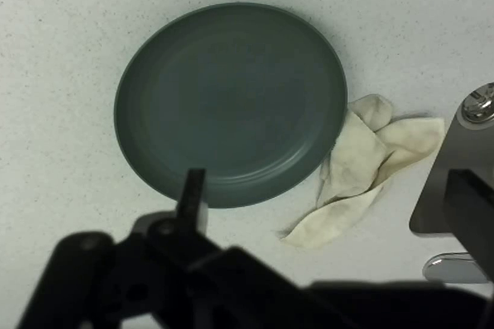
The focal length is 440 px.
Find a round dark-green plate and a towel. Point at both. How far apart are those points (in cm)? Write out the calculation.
Round dark-green plate: at (229, 106), depth ≈ 49.9 cm
Towel: at (379, 147), depth ≈ 50.9 cm
Difference in the image plane ≈ 17.9 cm
Depth difference = 50.9 - 49.9 = 1.0 cm
Total distance = sqrt(difference in the image plane^2 + depth difference^2) = sqrt(17.9^2 + 1.0^2) = 17.9 cm
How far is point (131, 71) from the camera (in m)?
0.434
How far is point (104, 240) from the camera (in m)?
0.110
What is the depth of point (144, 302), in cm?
11.5
